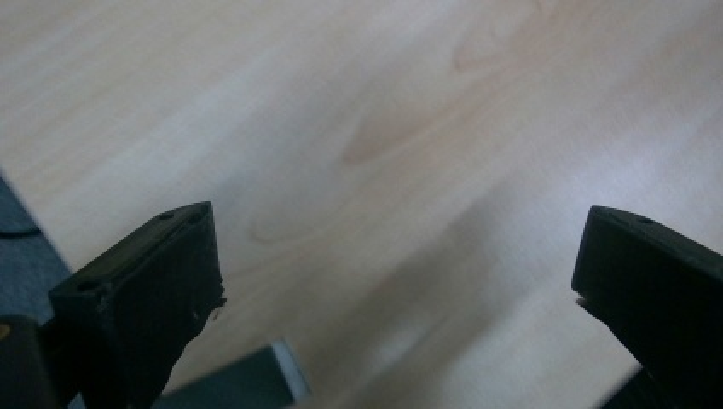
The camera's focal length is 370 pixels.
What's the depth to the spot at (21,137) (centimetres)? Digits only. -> 13.5
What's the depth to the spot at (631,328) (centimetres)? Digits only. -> 7.7
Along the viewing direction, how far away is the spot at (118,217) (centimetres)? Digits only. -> 13.0
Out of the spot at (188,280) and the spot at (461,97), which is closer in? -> spot at (188,280)
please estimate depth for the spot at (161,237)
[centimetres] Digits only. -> 7.2
